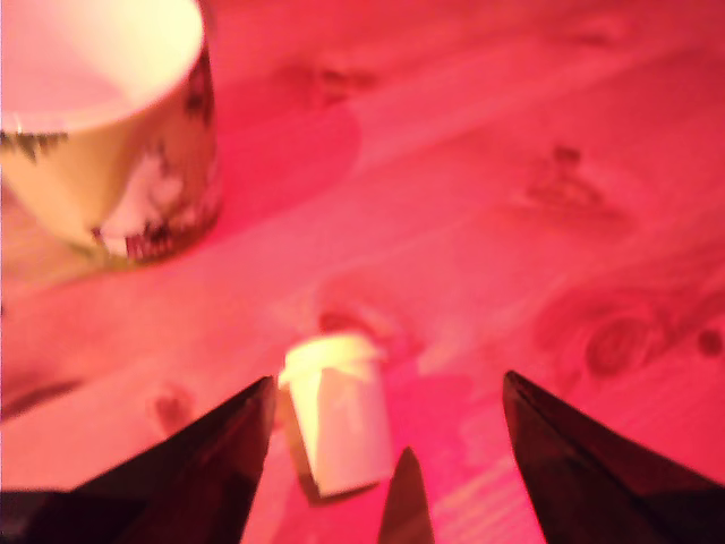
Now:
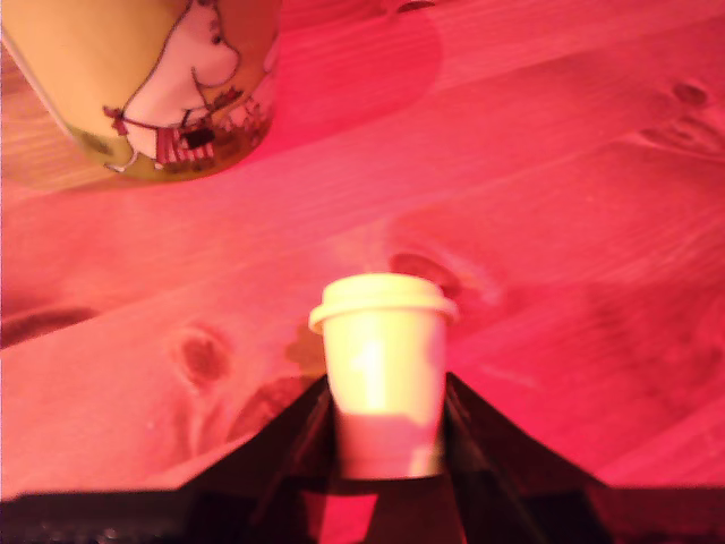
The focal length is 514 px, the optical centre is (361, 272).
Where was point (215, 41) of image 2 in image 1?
[164, 176]
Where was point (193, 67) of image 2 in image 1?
[149, 195]
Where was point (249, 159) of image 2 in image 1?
[203, 244]
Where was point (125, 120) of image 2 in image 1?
[101, 235]
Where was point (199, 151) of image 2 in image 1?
[161, 247]
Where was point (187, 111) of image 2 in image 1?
[148, 223]
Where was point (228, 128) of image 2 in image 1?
[182, 228]
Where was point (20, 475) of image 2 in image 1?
hidden
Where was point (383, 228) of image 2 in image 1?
[312, 293]
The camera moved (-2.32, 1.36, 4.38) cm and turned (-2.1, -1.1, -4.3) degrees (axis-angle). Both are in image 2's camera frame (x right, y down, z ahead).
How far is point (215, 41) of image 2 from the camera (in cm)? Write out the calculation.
Same point in image 1: (164, 176)
Lens distortion: small
Without the rotation = (164, 176) rotated by (2.1, 1.1, 4.3) degrees = (182, 143)
Disparity in y = 143 − 41 = 102 px
Pixels from centre = 143 − 272 = -129 px
Depth = (focal length × move down − pixels from centre × move ahead) / disparity = (514 × 1.36 − (-129) × 4.38) / 102 = (699.04 − (-565.02)) / 102 = 1264.06 / 102 = 12.4 cm
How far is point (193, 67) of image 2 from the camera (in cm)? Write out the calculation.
Same point in image 1: (149, 195)
Lens distortion: small
Without the rotation = (149, 195) rotated by (2.1, 1.1, 4.3) degrees = (166, 161)
Disparity in y = 161 − 67 = 94 px
Pixels from centre = 161 − 272 = -111 px
Depth = (focal length × move down − pixels from centre × move ahead) / disparity = (514 × 1.36 − (-111) × 4.38) / 94 = (699.04 − (-486.18)) / 94 = 1185.22 / 94 = 12.6 cm
